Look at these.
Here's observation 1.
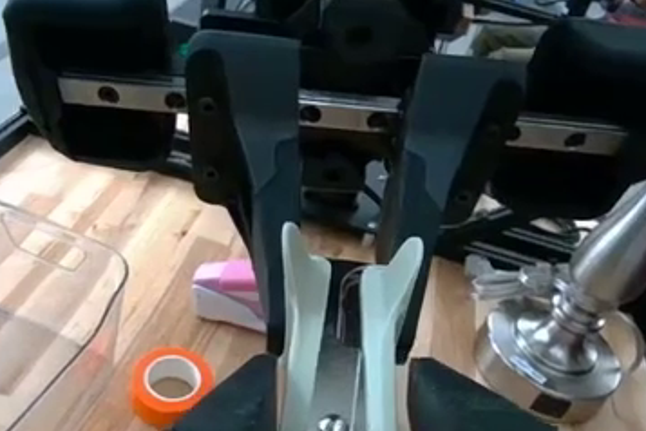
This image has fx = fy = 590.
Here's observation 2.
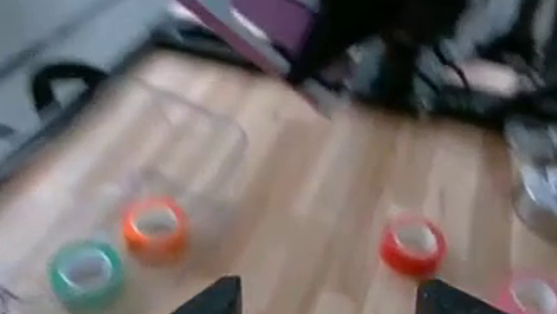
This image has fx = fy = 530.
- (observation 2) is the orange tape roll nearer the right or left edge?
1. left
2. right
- 2
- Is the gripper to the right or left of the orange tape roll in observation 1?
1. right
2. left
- 1
